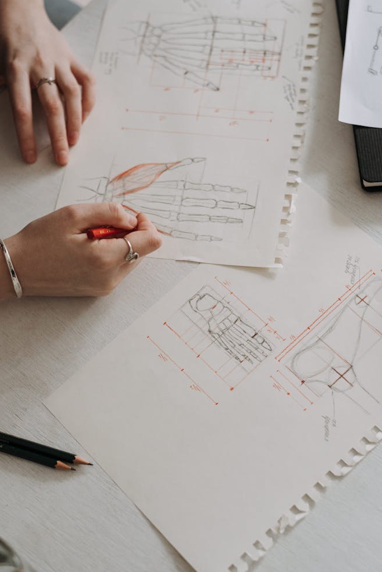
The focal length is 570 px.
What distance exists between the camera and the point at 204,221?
0.75 metres

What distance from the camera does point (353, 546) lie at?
58 cm

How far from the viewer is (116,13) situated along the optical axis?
3.00 ft

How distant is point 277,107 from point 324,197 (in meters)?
0.16

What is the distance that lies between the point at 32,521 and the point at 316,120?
629 mm

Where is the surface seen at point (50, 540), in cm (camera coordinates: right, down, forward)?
(-15, 27, 61)

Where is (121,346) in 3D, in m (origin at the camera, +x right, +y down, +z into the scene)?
(-0.09, 0.07, 0.69)

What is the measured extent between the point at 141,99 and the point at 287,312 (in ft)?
1.30

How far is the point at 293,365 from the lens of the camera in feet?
2.16

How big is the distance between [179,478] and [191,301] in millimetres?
211

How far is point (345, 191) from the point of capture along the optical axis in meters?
0.75

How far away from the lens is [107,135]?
2.71ft

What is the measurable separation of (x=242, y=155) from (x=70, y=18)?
54 centimetres

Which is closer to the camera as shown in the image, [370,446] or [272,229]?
[370,446]

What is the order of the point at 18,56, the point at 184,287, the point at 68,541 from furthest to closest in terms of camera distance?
the point at 18,56
the point at 184,287
the point at 68,541

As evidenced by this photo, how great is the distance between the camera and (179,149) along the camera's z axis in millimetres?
797

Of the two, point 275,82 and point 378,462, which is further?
point 275,82

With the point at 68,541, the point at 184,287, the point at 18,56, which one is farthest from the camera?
the point at 18,56

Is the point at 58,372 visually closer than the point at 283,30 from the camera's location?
Yes

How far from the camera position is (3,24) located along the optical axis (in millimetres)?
886

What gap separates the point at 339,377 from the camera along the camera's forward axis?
2.12 ft

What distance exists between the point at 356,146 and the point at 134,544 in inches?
22.3

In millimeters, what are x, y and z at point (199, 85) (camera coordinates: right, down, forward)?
(12, -297, 842)
